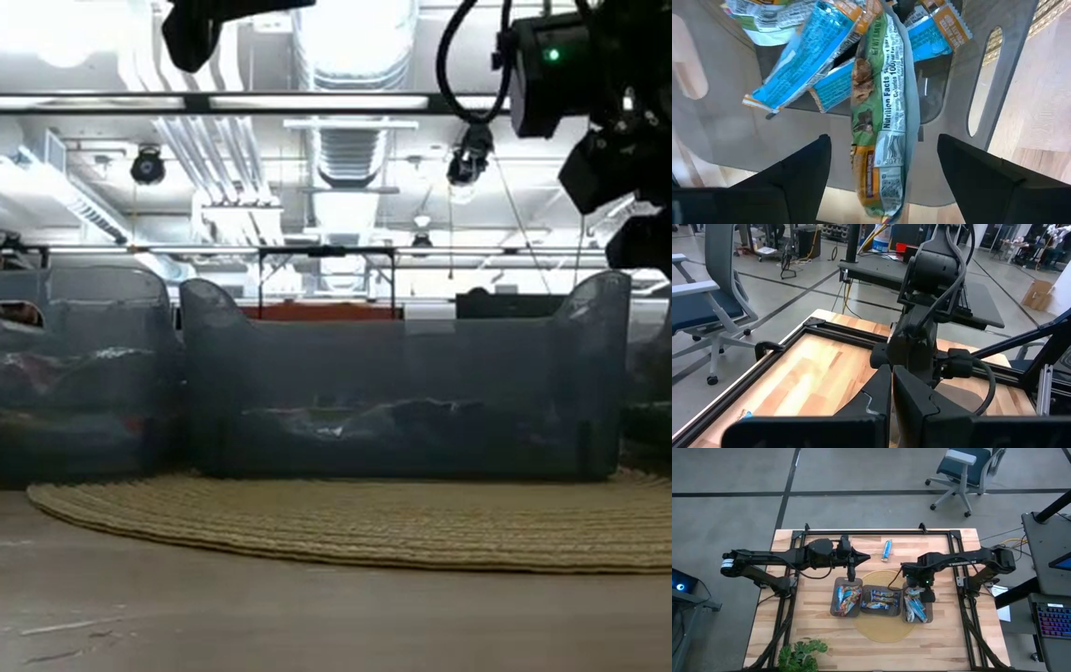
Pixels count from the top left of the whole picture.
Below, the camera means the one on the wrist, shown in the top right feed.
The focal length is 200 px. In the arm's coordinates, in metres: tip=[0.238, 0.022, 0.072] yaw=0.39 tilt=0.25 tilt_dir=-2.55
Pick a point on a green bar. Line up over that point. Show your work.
Green bar: pixel (881, 118)
Going straight down, the gripper lands at: (889, 144)
Error right in the picture ≈ -0.005 m
Error up in the picture ≈ 0.014 m
Picture right, in the arm's axes = (cos(yaw), sin(yaw)) = (cos(0.39), sin(0.39)) = (0.925, 0.380)
Picture up, in the arm's axes = (-sin(yaw), cos(yaw)) = (-0.380, 0.925)
Move = error right × picture right + error up × picture up = -0.005 × (0.925, 0.380) + 0.014 × (-0.380, 0.925) = (-0.010, 0.011) m
Target = tip + move = (0.238, 0.022) + (-0.010, 0.011) = (0.228, 0.033) m
Distance to move = √((-0.010)² + 0.011²) = 0.015 m
Lined up before moving (within 0.02 m)? 0.015 < 0.02, so yes
